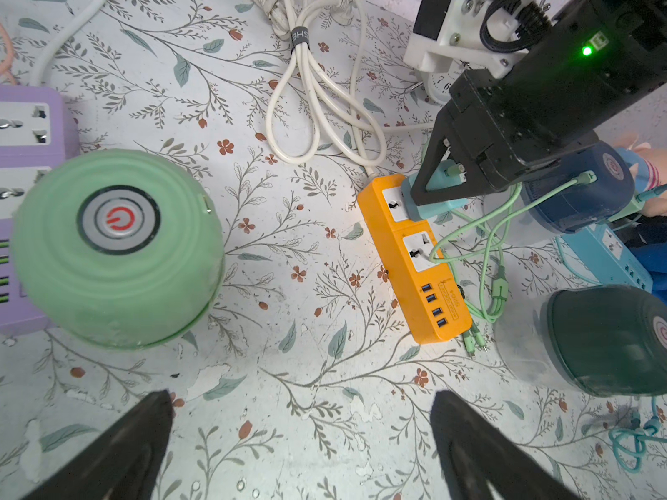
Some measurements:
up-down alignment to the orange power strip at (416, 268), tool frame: 46 millimeters down
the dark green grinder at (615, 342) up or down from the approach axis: down
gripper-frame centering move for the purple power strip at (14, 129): 195 millimeters left, 70 millimeters up
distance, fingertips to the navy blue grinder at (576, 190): 341 millimeters
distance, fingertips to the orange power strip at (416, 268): 195 millimeters
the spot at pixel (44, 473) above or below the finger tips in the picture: below
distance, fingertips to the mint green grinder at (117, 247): 90 millimeters
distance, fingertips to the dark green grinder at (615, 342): 275 millimeters
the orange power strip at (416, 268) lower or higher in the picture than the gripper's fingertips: higher
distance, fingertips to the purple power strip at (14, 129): 248 millimeters
